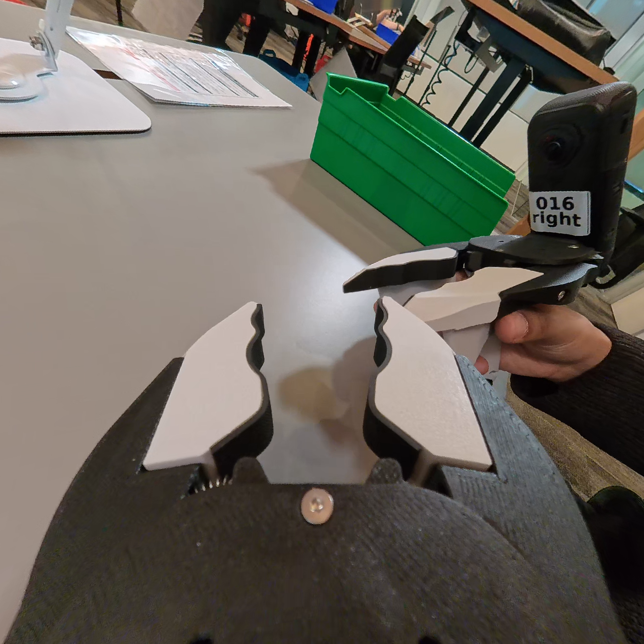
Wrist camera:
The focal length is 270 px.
<question>Estimate the distance from the camera to point x=18, y=545. Answer in m.</question>
<answer>0.10 m</answer>
<question>Which would the camera see as farther away: point x=631, y=2 or point x=500, y=549?</question>
<answer>Point x=631, y=2</answer>
<question>Which one is farther, camera-wise: point x=518, y=85 or point x=343, y=0?</question>
<answer>Point x=343, y=0</answer>
